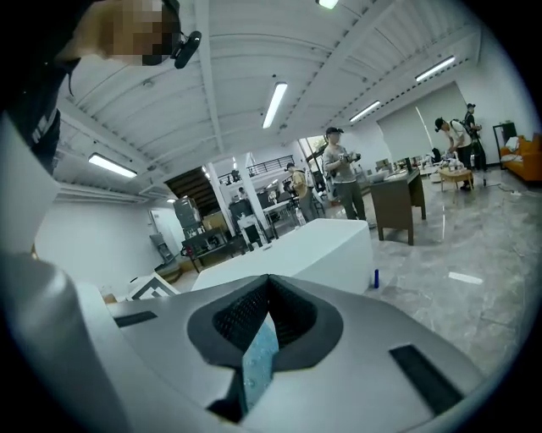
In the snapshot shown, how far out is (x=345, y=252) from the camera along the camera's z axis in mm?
790

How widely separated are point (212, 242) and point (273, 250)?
2838 mm

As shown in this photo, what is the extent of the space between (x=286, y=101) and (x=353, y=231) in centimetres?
299.3

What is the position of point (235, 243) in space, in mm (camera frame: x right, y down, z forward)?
(-978, 796, 3441)

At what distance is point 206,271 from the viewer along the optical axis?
1143 millimetres

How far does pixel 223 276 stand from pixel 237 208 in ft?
9.398

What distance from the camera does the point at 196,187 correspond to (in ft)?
13.495

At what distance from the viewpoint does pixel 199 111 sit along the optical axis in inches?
67.67

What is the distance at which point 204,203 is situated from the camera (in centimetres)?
459.3

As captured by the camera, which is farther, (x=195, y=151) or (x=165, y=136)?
(x=195, y=151)

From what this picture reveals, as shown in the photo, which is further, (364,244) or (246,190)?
(246,190)

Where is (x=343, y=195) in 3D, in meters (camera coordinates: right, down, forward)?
(1.156, -0.301, 1.871)

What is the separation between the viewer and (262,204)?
12.357 ft

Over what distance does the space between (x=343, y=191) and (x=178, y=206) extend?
4.120 meters

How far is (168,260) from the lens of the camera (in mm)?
3401

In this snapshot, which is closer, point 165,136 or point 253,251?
point 253,251

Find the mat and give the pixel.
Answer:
(259,359)

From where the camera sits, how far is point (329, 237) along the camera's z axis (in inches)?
37.16
